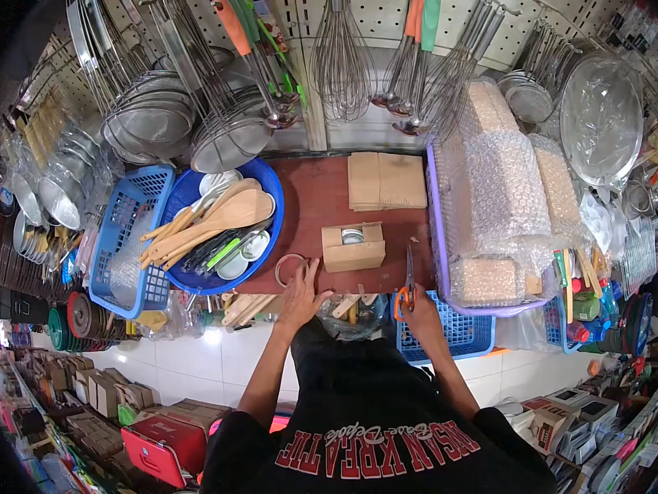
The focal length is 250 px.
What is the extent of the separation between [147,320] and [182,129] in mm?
884

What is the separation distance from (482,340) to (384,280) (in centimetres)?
62.7

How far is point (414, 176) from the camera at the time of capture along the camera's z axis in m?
0.645

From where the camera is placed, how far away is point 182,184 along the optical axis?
57.0 centimetres

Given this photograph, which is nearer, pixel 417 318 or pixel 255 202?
pixel 417 318

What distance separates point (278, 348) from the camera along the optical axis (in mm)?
472

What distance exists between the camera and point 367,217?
66.5 cm

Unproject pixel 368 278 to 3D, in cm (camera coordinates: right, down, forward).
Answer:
(9.5, 7.5, 60.6)

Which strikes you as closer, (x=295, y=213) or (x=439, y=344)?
(x=439, y=344)

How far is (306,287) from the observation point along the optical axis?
1.798ft

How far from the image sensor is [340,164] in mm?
712

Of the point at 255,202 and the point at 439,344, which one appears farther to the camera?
the point at 255,202

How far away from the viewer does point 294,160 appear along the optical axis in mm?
720

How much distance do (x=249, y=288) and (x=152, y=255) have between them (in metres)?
0.265

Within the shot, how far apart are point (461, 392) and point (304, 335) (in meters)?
0.511

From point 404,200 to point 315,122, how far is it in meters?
0.304

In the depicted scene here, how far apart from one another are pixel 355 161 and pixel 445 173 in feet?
0.872

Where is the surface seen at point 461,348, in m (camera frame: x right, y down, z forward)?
(0.545, 0.426, 0.887)

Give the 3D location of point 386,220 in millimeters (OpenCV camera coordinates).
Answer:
(154, -71, 660)

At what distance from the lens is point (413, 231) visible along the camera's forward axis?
2.097ft

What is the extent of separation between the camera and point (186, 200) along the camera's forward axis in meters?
0.594
